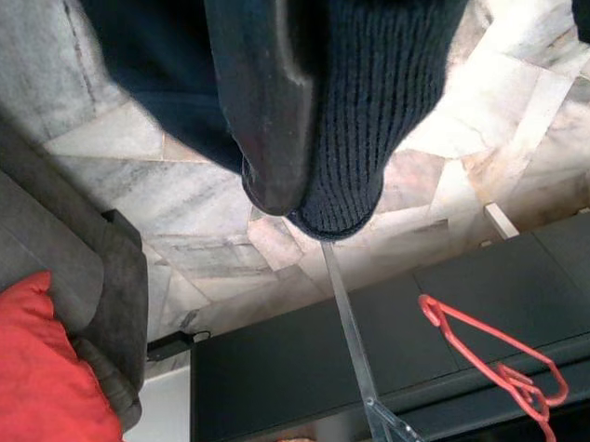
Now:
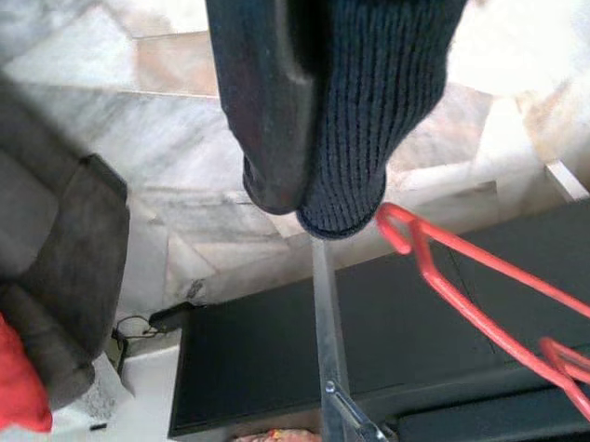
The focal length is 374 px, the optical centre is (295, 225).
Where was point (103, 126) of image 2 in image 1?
[126, 187]
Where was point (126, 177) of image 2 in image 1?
[139, 227]
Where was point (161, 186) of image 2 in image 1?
[170, 233]
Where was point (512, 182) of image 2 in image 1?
[460, 219]
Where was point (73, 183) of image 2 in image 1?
[110, 242]
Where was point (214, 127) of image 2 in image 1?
[224, 186]
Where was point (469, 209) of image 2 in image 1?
[426, 241]
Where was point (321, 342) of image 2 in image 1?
[363, 373]
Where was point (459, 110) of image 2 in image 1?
[420, 168]
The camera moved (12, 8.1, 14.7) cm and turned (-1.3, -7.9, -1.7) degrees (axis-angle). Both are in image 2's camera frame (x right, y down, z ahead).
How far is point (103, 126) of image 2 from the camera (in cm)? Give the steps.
In image 1: (126, 187)
Lens distortion: small
With the camera's turn undone = (126, 187) rotated by (1.3, 7.9, 1.7) degrees = (186, 176)
Parallax in x = 186 - 103 = 83 px
Pixels from centre = 186 - 295 = -109 px
Depth = (focal length · move right - pixels from centre · move ahead) / parallax = (374 · 12 - (-109) · 14.7) / 83 = (4488 - (-1602.3)) / 83 = 6090.3 / 83 = 73.4 cm
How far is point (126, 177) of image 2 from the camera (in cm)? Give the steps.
In image 1: (139, 227)
Lens distortion: small
With the camera's turn undone = (139, 227) rotated by (1.3, 7.9, 1.7) degrees = (197, 215)
Parallax in x = 197 - 126 = 71 px
Pixels from centre = 197 - 295 = -98 px
Depth = (focal length · move right - pixels from centre · move ahead) / parallax = (374 · 12 - (-98) · 14.7) / 71 = (4488 - (-1440.6)) / 71 = 5928.6 / 71 = 83.5 cm
